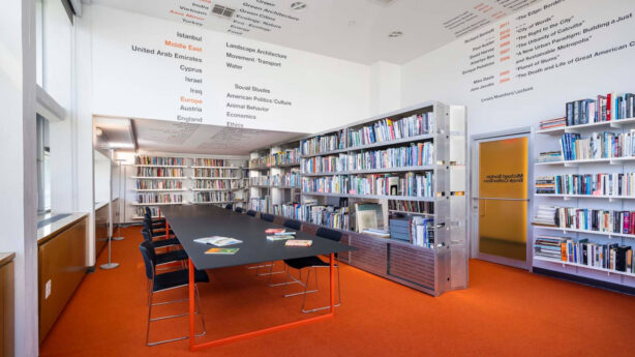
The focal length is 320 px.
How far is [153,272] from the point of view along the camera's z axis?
283 cm

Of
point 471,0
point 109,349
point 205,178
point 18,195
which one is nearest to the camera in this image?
point 18,195

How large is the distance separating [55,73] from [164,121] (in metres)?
1.49

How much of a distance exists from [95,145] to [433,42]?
6.23 meters

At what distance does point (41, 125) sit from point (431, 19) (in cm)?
636

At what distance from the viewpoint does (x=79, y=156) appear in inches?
184

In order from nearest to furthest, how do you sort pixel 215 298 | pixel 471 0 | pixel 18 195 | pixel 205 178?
pixel 18 195, pixel 215 298, pixel 471 0, pixel 205 178

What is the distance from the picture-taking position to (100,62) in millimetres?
4637

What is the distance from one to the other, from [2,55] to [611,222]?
6076mm

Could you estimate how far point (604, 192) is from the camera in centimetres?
393

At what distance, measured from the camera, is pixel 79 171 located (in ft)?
15.4

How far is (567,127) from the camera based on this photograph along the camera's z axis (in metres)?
4.15

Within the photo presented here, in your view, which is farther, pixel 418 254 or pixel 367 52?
pixel 367 52

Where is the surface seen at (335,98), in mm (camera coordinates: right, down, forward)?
(383, -1684, 6668)

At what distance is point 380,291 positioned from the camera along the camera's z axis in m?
3.98

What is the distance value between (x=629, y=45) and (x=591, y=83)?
1.74 feet

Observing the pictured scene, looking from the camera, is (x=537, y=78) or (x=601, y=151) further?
(x=537, y=78)

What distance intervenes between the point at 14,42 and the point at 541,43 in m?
6.08

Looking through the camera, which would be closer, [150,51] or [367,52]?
[150,51]

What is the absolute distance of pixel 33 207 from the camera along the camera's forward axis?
2287 mm

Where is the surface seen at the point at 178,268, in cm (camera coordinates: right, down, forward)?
(-231, 149, 523)

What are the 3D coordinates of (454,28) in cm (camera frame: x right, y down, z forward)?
(237, -260, 546)

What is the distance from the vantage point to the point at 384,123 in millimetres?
4770
